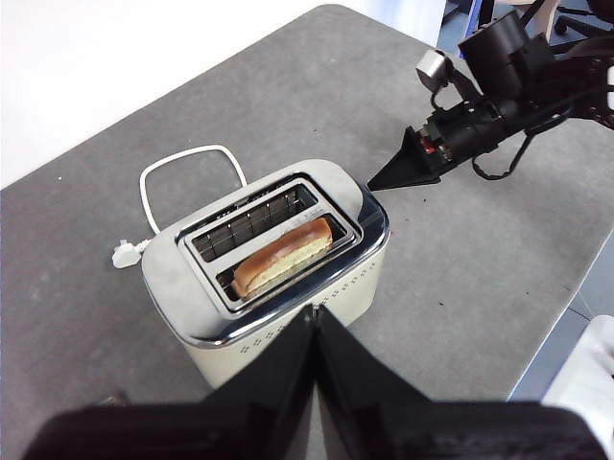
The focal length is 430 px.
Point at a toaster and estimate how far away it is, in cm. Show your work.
Position in the image: (190, 261)
Opposite edges: (164, 318), (385, 212)
Size in the image = sqrt((385 - 164)^2 + (318 - 212)^2) = 245 px
Physical size: about 24.7 cm
Distance from the camera = focal length * physical size / size in the image = 430 * 24.7 / 245 = 43.4 cm
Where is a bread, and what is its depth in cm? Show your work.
Position in the image: (310, 239)
Opposite edges: (231, 284), (329, 227)
Size in the image = sqrt((329 - 231)^2 + (284 - 227)^2) = 113 px
Physical size: about 10.8 cm
Distance from the camera = focal length * physical size / size in the image = 430 * 10.8 / 113 = 41.1 cm
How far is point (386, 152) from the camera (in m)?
0.777
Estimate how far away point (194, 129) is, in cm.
80.7
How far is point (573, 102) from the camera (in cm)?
45.8
